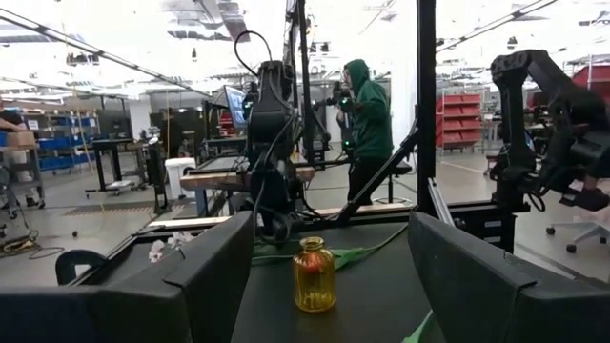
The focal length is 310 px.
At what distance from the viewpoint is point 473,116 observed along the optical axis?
5340 mm

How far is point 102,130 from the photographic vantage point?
512.2 centimetres

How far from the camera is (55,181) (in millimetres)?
5179

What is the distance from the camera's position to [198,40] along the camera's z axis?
4.988m

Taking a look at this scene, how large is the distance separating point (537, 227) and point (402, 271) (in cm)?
344.8

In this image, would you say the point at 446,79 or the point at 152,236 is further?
the point at 446,79

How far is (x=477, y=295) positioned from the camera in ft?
0.235

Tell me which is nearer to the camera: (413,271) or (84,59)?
(413,271)

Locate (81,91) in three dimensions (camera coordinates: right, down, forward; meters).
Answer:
(-3.674, -1.343, 4.981)

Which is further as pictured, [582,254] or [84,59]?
[84,59]

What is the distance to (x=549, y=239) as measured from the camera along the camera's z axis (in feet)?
9.416

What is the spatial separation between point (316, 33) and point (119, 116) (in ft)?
11.651

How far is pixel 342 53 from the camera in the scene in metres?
4.983

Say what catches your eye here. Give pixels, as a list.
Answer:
- green hoodie (367, 105)

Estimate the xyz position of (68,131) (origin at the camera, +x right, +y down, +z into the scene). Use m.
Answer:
(-3.939, -0.715, 5.042)

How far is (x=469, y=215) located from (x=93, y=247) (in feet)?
11.470

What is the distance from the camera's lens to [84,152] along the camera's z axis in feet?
16.849

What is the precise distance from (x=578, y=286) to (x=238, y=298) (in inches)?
3.18
